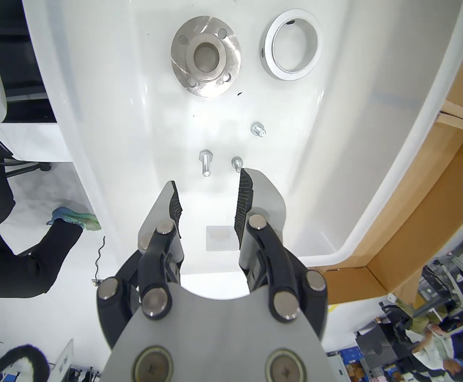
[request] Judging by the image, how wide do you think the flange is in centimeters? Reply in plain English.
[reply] Best guess: 5 cm.
